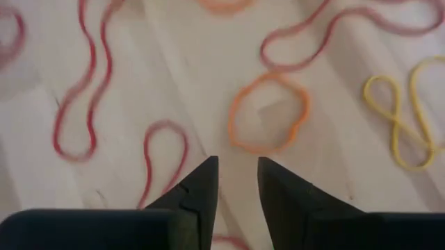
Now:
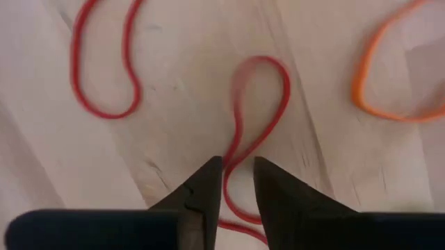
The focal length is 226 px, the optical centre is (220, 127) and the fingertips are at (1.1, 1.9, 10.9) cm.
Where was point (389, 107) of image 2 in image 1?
[254, 143]
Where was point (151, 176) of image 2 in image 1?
[96, 202]
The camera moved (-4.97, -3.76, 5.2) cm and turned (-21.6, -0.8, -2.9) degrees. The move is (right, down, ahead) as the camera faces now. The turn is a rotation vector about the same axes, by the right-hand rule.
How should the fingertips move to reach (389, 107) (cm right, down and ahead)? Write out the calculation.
In image 1: (254, 143)
Lens distortion: small
Corrected for the turn = (254, 143) rotated by (21.6, 0.8, 2.9) degrees = (260, 57)
Shift in x = 260 − 389 = -129 px
Pixels from centre = 260 − 220 = 40 px
Depth = (focal length × move right − pixels from centre × move ahead) / shift = (226 × (-4.97) − 40 × 5.2) / (-129) = (-1123.22 − 208) / (-129) = -1331.22 / (-129) = 10.3 cm
Right of the camera = (x − centre x) × depth / focal length = (389 − 220) × 10.3 / 226 = 7.7 cm
Down from the camera = (y − centre y) × depth / focal length = (107 − 127) × 10.3 / 226 = -0.9 cm
From the fingertips = (right, down, depth) − fingertips = (7.7, -0.9, 10.3) − (1.1, 1.9, 10.9) = (6.6, -2.8, -0.6) cm
Between the fingers? no
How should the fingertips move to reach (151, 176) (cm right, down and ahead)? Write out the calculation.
In image 1: (96, 202)
Lens distortion: small
Corrected for the turn = (96, 202) rotated by (21.6, 0.8, 2.9) degrees = (104, 108)
Shift in y = 108 − 176 = -68 px
Pixels from centre = 108 − 127 = -19 px
Depth = (focal length × move down − pixels from centre × move ahead) / shift = (226 × (-3.76) − (-19) × 5.2) / (-68) = (-849.76 − (-98.8)) / (-68) = -750.96 / (-68) = 11.0 cm
Right of the camera = (x − centre x) × depth / focal length = (151 − 220) × 11.0 / 226 = -3.4 cm
Down from the camera = (y − centre y) × depth / focal length = (176 − 127) × 11.0 / 226 = 2.4 cm
From the fingertips = (right, down, depth) − fingertips = (-3.4, 2.4, 11.0) − (1.1, 1.9, 10.9) = (-4.5, 0.5, 0.1) cm
Between the fingers? maybe
